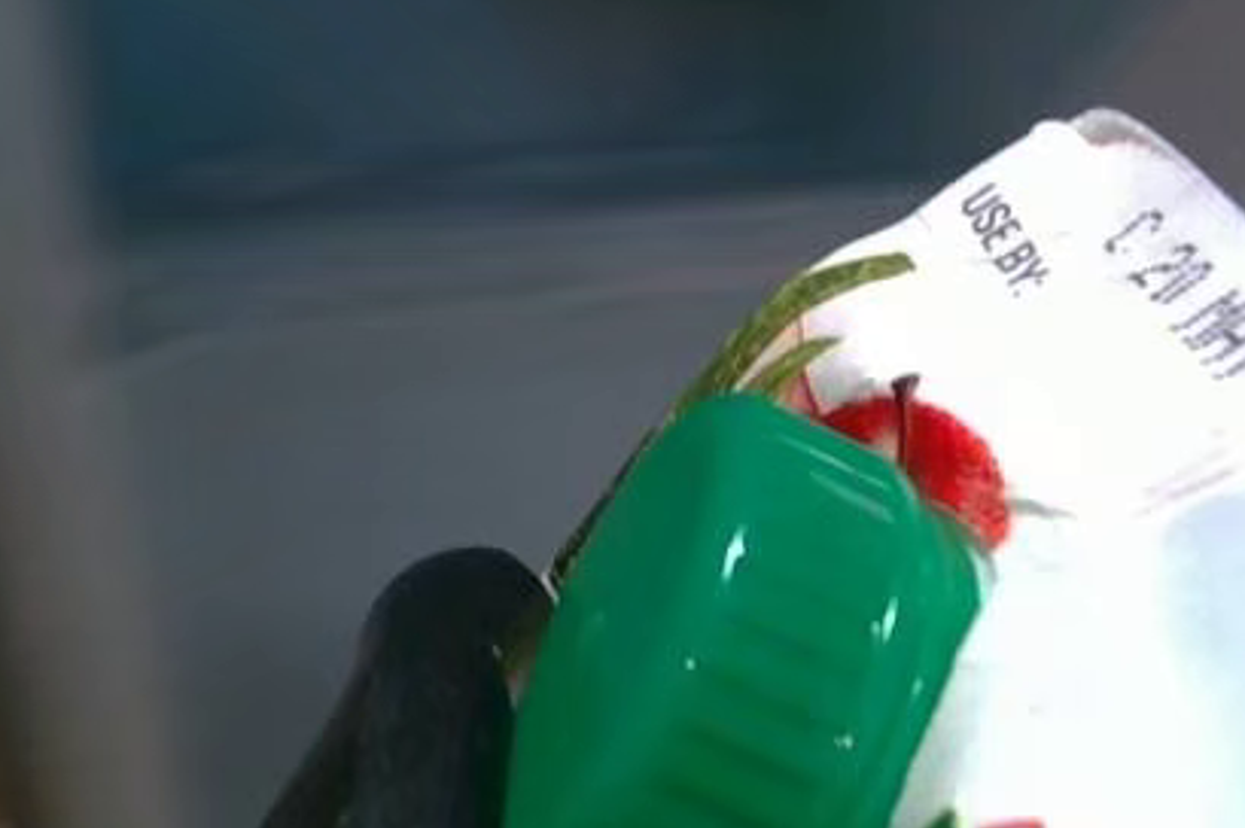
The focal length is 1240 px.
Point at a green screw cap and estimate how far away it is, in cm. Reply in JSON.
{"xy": [741, 683], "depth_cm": 5.9}
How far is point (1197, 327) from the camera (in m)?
0.070
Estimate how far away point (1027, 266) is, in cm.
7.8
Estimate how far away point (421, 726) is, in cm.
6.6
